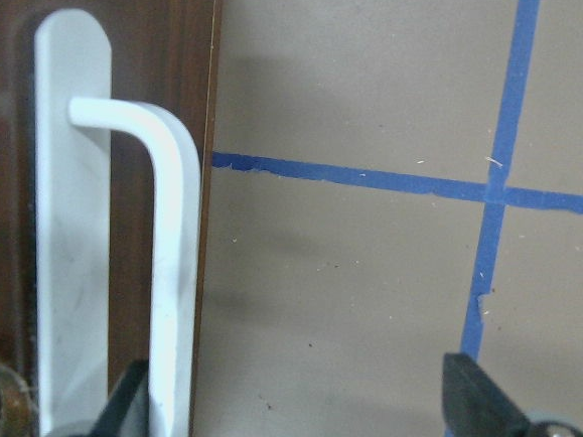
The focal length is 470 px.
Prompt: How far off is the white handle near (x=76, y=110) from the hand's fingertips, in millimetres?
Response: 109

